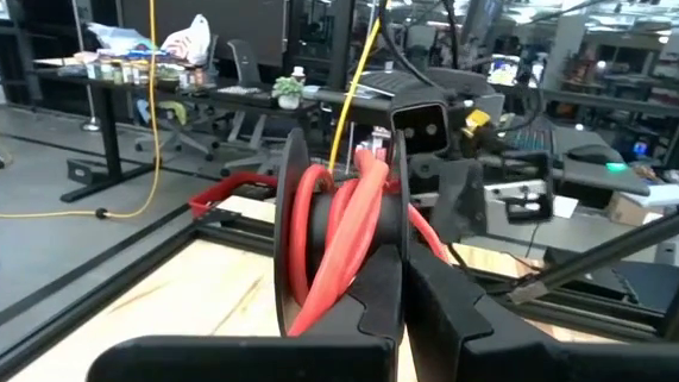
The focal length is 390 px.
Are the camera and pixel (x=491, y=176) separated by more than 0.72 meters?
no
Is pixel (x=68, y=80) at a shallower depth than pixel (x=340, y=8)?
no
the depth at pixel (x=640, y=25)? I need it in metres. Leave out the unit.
2.85
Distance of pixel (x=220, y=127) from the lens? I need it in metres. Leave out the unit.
3.47
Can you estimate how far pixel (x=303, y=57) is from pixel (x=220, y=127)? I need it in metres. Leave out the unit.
0.96
